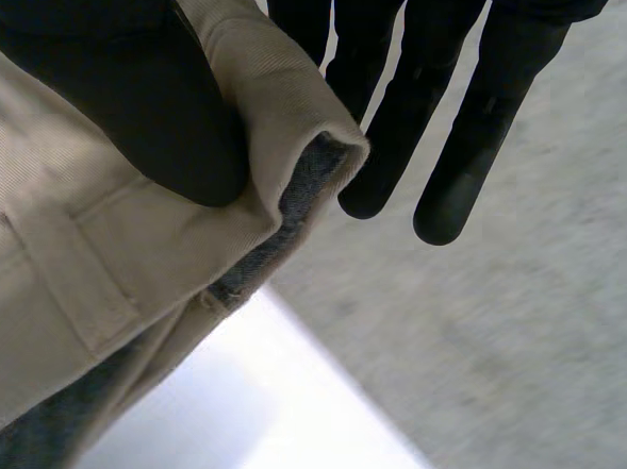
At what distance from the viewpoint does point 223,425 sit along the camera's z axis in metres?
0.373

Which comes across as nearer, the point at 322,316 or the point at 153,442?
the point at 153,442

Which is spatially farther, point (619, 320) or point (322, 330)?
point (322, 330)

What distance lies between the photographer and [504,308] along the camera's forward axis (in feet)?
1.775

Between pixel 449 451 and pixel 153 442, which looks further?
pixel 449 451

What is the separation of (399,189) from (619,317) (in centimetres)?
30.2

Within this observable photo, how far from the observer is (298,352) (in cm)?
56.9

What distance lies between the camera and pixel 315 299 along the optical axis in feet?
2.065

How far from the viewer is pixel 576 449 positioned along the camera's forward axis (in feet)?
1.712

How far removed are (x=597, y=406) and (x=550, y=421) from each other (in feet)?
0.185

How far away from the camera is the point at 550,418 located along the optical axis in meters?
0.530

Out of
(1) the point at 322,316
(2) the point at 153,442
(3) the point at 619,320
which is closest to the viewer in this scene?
(2) the point at 153,442

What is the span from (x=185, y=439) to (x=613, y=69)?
597 millimetres

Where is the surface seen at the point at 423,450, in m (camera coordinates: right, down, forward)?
(0.153, 0.302, 0.587)

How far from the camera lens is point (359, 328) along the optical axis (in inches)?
23.96

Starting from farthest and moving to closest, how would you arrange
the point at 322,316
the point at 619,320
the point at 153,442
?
the point at 322,316, the point at 619,320, the point at 153,442

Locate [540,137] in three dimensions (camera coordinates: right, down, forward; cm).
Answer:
(28.0, -12.0, 51.7)

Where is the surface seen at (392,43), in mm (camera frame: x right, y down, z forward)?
(108, -264, 573)

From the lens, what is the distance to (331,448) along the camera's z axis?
45.7 centimetres

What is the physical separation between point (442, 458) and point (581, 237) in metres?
0.346

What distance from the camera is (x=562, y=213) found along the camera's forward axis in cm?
51.3

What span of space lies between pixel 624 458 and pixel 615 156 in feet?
1.182

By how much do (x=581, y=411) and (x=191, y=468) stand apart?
0.469 metres
